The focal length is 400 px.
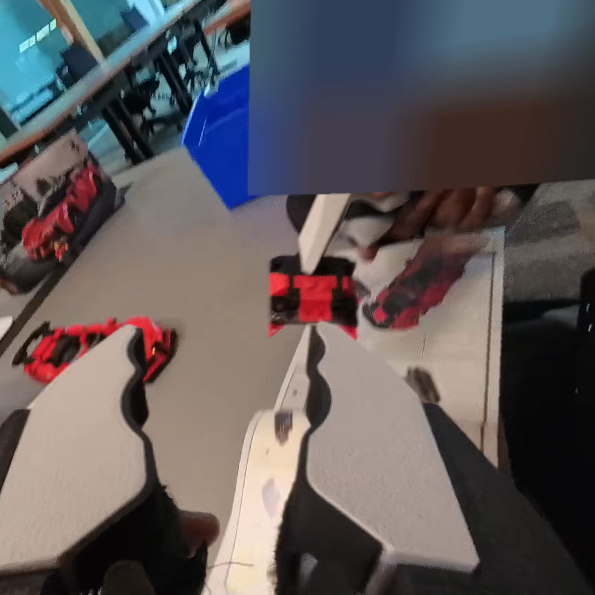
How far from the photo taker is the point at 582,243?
124.3 cm

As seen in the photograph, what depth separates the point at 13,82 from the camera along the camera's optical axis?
15.950 feet

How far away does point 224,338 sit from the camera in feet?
1.13

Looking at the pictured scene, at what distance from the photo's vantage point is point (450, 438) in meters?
0.09

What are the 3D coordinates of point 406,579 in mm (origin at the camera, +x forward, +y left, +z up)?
(58, -16, -43)

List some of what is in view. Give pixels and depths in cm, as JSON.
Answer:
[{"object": "tabletop", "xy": [205, 237], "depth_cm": 50.7}]

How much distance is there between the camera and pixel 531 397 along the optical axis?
0.23 metres

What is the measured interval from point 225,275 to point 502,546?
379 millimetres

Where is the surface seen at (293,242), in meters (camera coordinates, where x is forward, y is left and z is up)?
(0.422, 0.010, 0.051)

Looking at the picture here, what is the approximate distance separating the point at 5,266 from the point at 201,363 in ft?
1.58

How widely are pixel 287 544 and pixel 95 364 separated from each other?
0.489 feet

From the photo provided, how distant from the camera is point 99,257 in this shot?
1.988ft

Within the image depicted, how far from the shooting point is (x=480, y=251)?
1.036 ft

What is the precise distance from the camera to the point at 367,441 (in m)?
0.08
